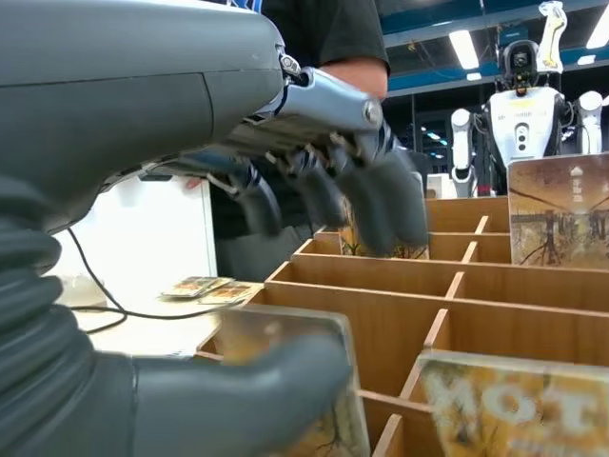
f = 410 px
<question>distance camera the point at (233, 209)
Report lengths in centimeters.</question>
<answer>74.2 cm</answer>
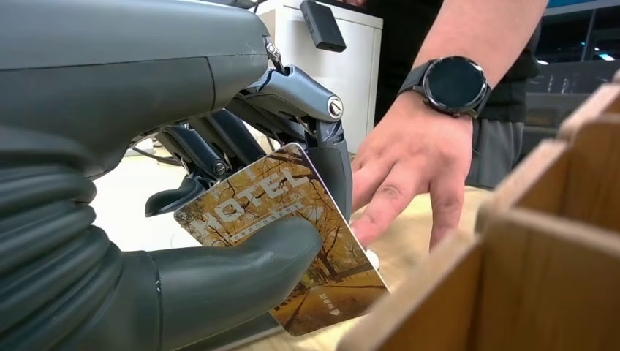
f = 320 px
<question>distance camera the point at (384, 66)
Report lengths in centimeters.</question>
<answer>54.5 cm</answer>
